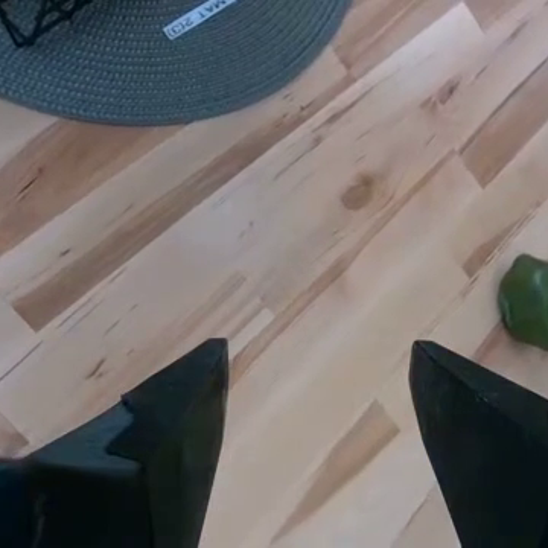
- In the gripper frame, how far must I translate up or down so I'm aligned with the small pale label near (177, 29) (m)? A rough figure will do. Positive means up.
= 0.10
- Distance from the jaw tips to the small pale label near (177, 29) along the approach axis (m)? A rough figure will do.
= 0.25
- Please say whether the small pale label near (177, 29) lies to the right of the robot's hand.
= no
